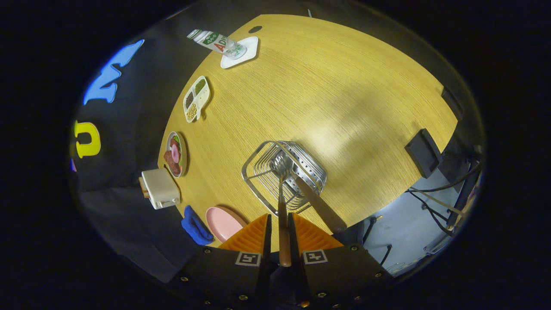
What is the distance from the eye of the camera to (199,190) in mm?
438

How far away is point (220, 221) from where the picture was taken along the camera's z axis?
39.3 cm

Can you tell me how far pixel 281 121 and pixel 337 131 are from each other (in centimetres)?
11.2

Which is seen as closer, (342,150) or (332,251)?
(332,251)

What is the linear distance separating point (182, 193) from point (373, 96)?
76.1cm

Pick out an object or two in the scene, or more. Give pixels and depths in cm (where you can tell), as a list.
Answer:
- wooden desk (344, 94): 20.8 cm
- wooden-handled fork (282, 202)
- wire holder (258, 172)

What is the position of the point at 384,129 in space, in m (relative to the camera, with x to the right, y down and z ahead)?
(0.178, -0.061, 0.183)

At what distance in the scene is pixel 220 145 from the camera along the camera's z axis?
0.361 meters

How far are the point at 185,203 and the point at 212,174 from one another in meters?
0.329

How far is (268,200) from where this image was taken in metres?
0.303

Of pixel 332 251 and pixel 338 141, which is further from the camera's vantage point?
pixel 338 141

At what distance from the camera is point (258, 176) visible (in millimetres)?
308

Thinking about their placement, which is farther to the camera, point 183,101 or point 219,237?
point 183,101

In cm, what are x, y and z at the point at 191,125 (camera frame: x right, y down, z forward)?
(-32.3, -14.9, 43.4)

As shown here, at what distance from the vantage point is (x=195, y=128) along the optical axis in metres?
0.421

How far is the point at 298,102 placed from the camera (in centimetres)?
25.2

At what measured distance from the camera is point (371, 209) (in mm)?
204

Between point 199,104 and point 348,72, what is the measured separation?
0.443 m
